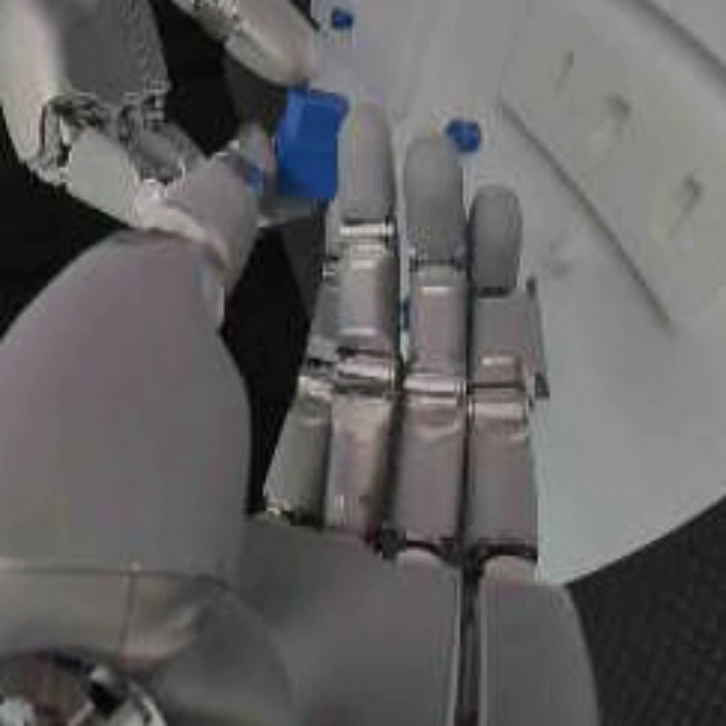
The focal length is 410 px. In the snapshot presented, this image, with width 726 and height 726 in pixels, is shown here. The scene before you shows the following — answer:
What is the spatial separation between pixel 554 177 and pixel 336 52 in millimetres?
196

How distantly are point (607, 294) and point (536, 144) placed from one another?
2.38 inches

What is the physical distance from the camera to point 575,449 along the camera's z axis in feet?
0.60

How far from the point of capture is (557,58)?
0.14 meters

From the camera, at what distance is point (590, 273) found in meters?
0.16

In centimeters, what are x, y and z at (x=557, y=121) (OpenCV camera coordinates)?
(8.5, -7.5, 15.0)

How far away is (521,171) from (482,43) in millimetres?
55

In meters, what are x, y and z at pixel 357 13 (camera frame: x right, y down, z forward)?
(0.006, -0.190, 0.237)

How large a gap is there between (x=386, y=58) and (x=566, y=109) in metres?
0.13

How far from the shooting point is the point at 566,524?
19.0cm

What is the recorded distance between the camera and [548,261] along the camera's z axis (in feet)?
0.58

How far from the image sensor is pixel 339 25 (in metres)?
0.24

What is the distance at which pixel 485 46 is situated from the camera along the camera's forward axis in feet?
0.57

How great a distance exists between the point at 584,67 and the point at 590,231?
0.05 m

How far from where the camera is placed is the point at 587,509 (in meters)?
0.18

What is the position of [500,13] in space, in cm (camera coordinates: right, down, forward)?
(7.4, -12.7, 16.1)

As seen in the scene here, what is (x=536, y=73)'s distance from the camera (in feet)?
0.50
